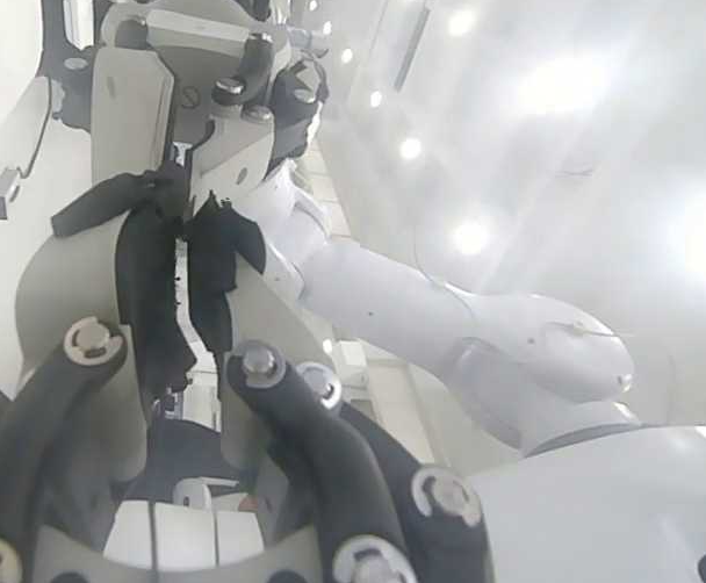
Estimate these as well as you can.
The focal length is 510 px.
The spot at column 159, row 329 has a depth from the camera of 0.1 metres.
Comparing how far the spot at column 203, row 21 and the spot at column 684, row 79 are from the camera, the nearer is the spot at column 203, row 21.
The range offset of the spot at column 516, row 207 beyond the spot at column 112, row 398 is 5.2 metres.
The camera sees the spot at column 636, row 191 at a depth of 4.6 metres.
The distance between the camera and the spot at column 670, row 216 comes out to 4.4 metres.
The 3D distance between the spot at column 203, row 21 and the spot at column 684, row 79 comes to 4.9 metres.
